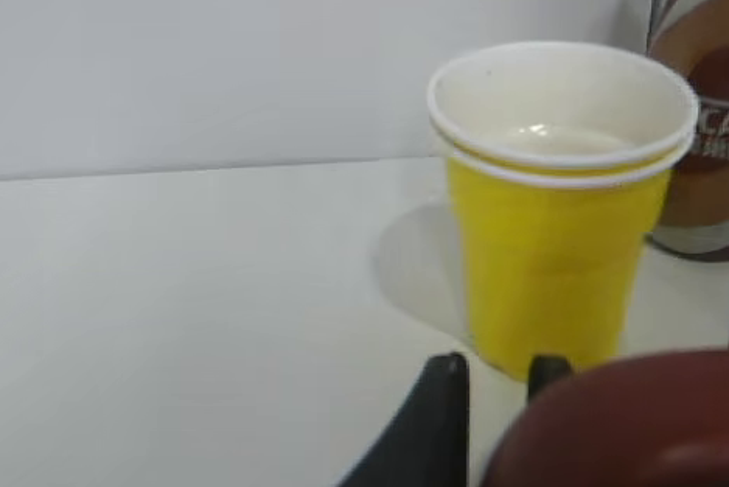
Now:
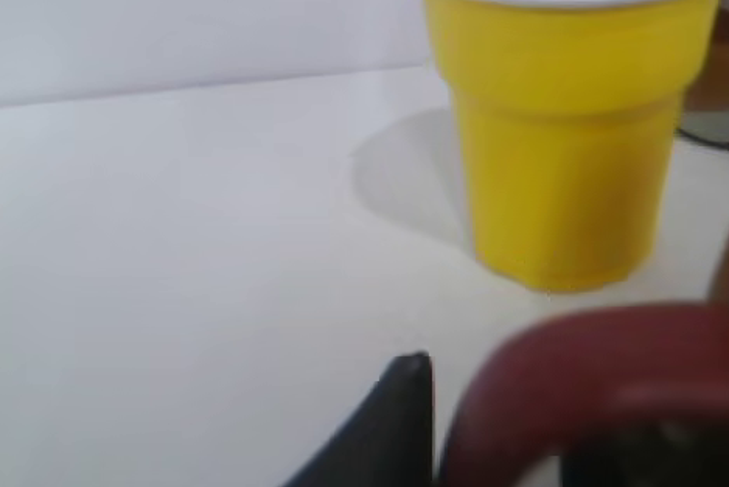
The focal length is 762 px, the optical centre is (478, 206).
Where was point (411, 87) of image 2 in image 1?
[420, 181]
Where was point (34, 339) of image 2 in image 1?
[110, 405]
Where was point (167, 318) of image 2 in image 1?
[218, 391]
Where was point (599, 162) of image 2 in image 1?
[575, 290]
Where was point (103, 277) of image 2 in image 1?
[163, 351]
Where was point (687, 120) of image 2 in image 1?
[654, 232]
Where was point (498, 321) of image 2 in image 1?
[489, 408]
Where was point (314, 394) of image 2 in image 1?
[341, 465]
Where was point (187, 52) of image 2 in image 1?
[228, 140]
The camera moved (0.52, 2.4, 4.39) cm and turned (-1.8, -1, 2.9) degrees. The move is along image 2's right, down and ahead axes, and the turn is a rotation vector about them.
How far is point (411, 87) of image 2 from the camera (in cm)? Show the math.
In image 1: (420, 181)
Lens distortion: small
Without the rotation = (420, 181) rotated by (1.8, 1, -2.9) degrees = (431, 160)
Shift in y = 160 - 87 = 73 px
Pixels from centre = 160 - 206 = -46 px
Depth = (focal length * move down - pixels from centre * move ahead) / shift = (762 * 2.4 - (-46) * 4.39) / 73 = (1828.8 - (-201.94)) / 73 = 2030.74 / 73 = 27.8 cm
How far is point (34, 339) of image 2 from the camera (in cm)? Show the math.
In image 1: (110, 405)
Lens distortion: small
Without the rotation = (110, 405) rotated by (1.8, 1, -2.9) degrees = (139, 396)
Shift in x = 139 - 34 = 105 px
Pixels from centre = 139 - 478 = -339 px
Depth = (focal length * move right - pixels from centre * move ahead) / shift = (762 * 0.52 - (-339) * 4.39) / 105 = (396.24 - (-1488.21)) / 105 = 1884.45 / 105 = 17.9 cm
